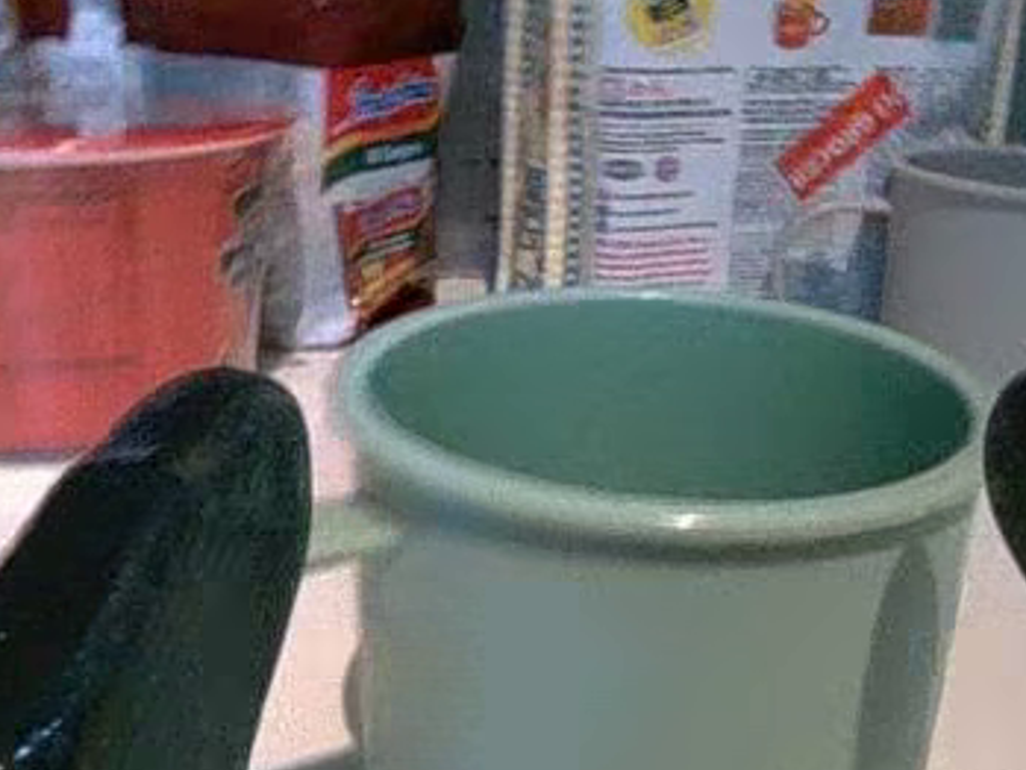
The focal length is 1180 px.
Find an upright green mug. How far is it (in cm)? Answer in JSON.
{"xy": [651, 642], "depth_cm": 12.8}
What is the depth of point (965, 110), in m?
0.38
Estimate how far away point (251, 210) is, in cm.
33.6
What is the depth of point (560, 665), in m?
0.13
